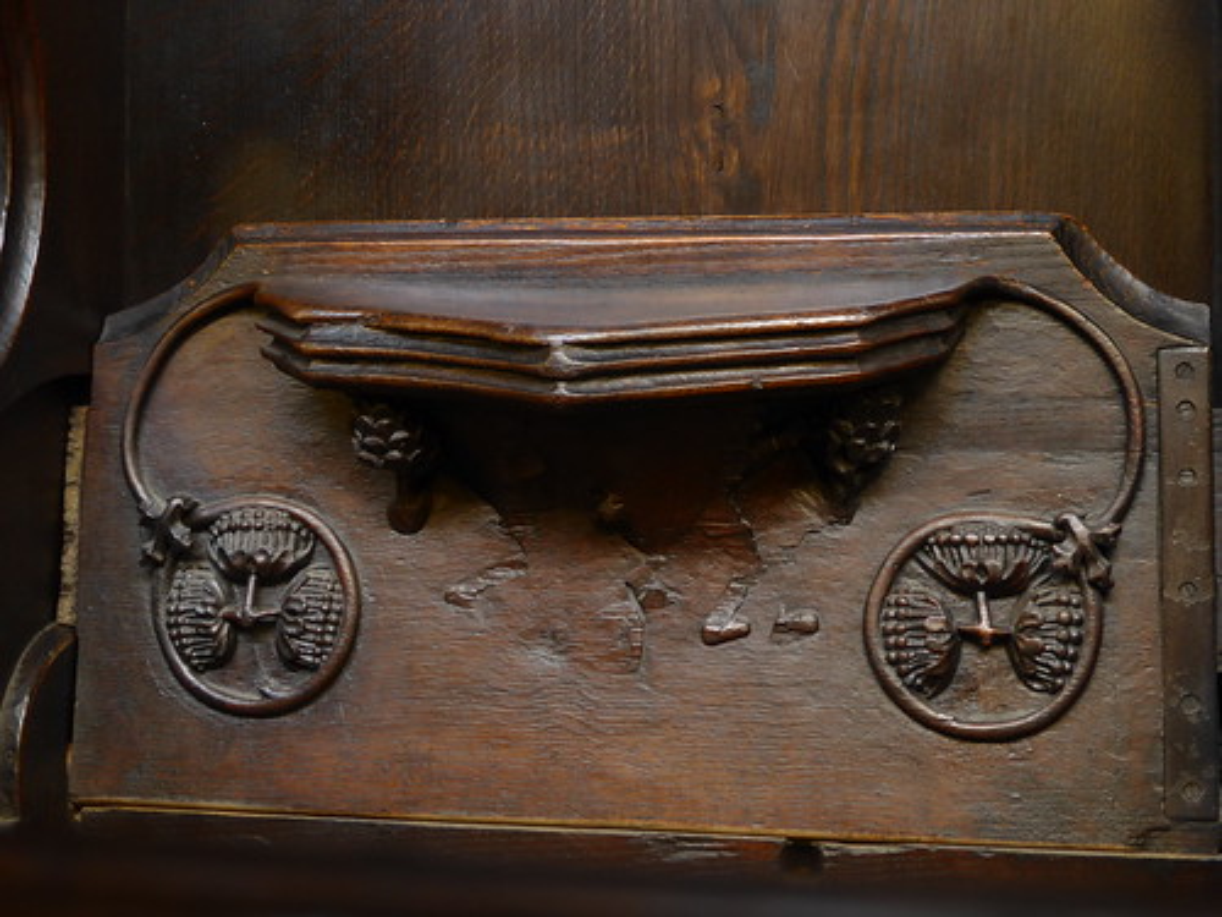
For the circular carved medallion near (983,627), is its width over 0.3 metres?
no
distance from camera to the circular carved medallion near (983,627), in m? No need to be exact.
1.3
